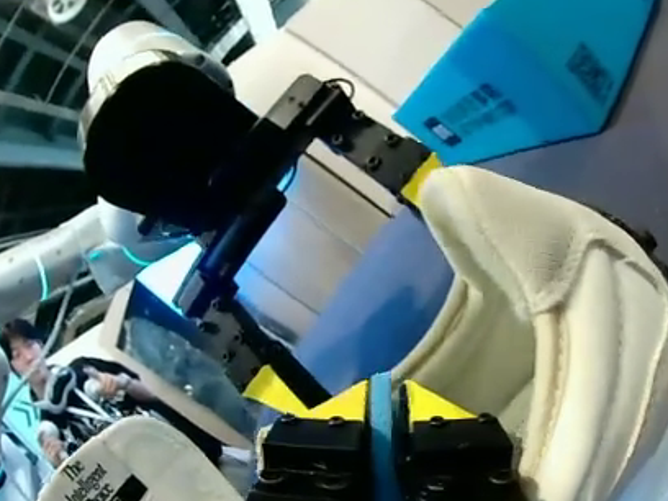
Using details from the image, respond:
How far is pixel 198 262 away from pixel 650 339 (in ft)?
0.60

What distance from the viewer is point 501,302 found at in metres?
0.10

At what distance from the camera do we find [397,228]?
66.6cm

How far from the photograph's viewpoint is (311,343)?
28.33 inches

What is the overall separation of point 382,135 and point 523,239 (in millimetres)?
82

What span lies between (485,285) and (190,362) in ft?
8.25

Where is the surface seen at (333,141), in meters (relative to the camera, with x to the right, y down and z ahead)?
(-0.001, -0.046, 0.141)

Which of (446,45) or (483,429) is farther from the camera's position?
(446,45)

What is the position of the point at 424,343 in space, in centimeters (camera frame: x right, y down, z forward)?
(3.1, 3.2, 11.4)

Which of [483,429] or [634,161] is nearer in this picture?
[483,429]

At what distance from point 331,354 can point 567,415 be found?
502mm

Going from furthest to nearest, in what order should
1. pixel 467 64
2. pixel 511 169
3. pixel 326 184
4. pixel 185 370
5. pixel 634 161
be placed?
pixel 185 370 > pixel 326 184 > pixel 511 169 > pixel 467 64 > pixel 634 161

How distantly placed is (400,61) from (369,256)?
1807 millimetres

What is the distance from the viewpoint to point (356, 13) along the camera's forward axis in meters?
1.93

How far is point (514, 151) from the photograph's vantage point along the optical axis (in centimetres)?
35.8

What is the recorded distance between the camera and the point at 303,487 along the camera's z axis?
0.202 ft

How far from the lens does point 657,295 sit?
5.5cm

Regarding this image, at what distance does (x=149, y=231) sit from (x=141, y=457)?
14.6 cm

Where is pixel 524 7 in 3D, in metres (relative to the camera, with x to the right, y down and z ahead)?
(0.142, -0.199, 0.194)

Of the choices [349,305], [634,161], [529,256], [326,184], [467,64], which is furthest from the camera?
[326,184]

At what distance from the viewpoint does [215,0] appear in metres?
4.25

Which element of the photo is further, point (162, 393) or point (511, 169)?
point (162, 393)

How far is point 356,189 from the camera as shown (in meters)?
1.85
